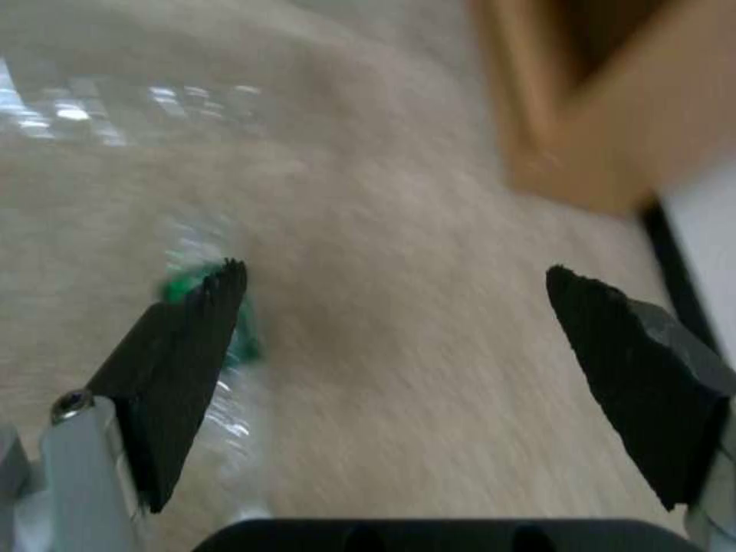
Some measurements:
Comparing the spot at pixel x=691, y=255 with the spot at pixel x=418, y=67, the nearer to the camera is the spot at pixel x=418, y=67.
From the lens, the spot at pixel x=130, y=77 is about 13 in away.
The estimated depth of the spot at pixel x=146, y=121 from the camera is 13 in.
